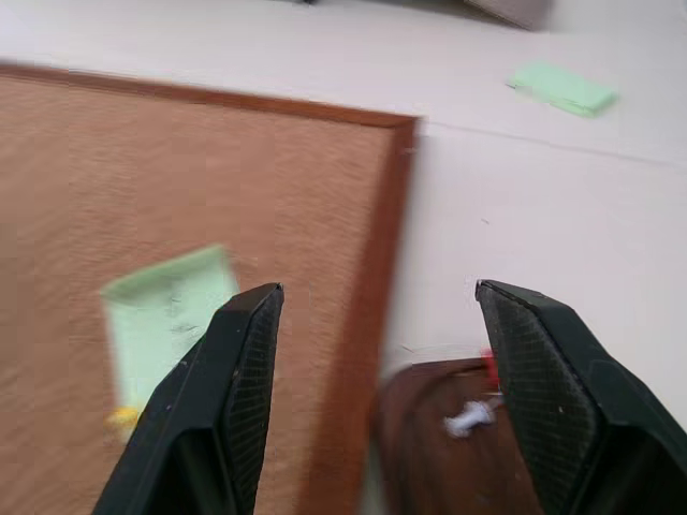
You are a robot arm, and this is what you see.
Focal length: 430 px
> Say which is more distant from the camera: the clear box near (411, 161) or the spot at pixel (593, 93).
I can't see the clear box here.
> In three-dimensional space, how far apart are the spot at pixel (601, 359) and the green note near (162, 315)?
Around 15.3 cm.
